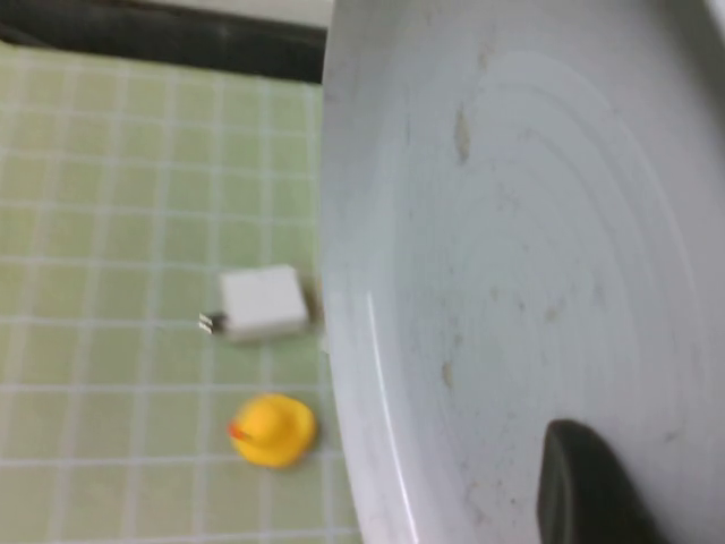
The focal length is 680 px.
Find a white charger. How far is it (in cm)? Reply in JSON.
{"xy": [263, 299], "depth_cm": 46.0}
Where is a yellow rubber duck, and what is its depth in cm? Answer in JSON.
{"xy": [273, 430], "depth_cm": 41.3}
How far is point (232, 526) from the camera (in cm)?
41.1
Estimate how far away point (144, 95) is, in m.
0.566
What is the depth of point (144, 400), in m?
0.440
